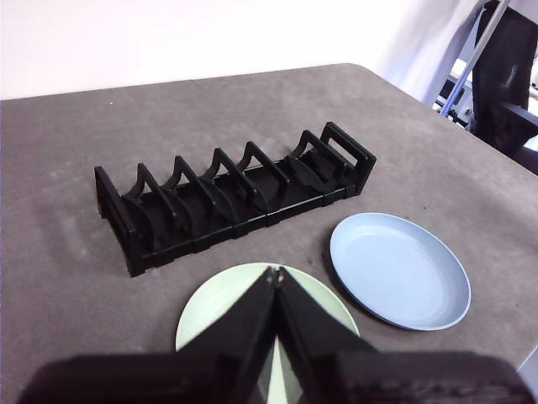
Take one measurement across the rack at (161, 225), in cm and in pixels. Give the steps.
Real size: about 39.9 cm
Opposite edges: (110, 222), (369, 173)
Size in pixels = sqrt((369 - 110)^2 + (222 - 173)^2) = 264 px
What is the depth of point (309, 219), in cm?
59.3
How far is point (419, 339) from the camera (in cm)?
47.5
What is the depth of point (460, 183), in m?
0.768
